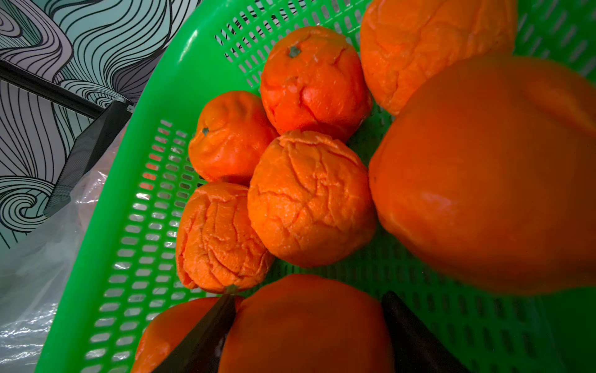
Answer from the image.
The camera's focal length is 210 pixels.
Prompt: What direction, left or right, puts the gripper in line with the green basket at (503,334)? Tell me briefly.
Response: Looks like right.

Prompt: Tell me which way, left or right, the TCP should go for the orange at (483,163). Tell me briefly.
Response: The orange at (483,163)? right.

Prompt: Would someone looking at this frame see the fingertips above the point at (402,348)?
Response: Yes.

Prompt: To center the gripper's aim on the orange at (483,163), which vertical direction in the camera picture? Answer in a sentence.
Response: Go up.

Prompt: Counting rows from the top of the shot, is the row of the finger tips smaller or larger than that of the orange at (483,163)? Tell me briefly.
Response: The row number is larger for the finger tips.

